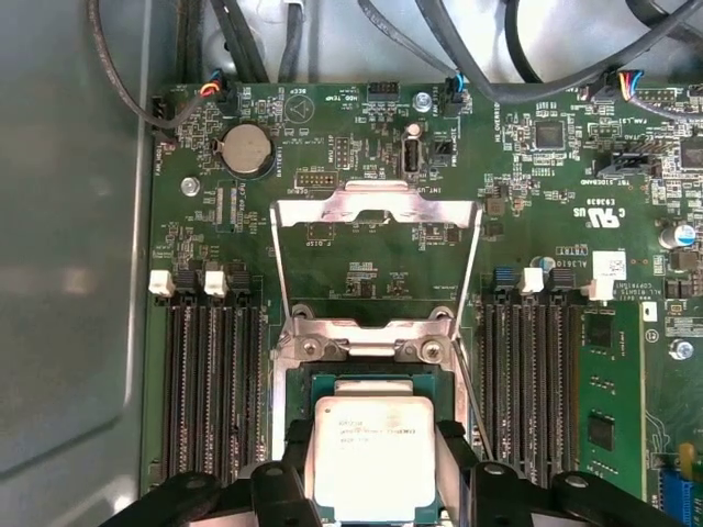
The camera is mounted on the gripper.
**How far back from the lens is the cpu located at (374, 467)?
Options: 0.153m | 0.318m**
0.153m

**What's the camera's distance to point (433, 426)?
Options: 0.154m | 0.074m**
0.154m

**What depth would a depth sensor at the camera report for point (494, 467)?
Options: 0.110m | 0.064m | 0.191m | 0.330m**
0.110m

**How much distance separates the camera from the coin battery located at (247, 148)?
Options: 0.323m | 0.173m**
0.173m

**In three-dimensional space, how far apart are the coin battery located at (247, 148) and point (433, 426)?
Options: 0.127m | 0.076m | 0.028m | 0.046m**
0.127m

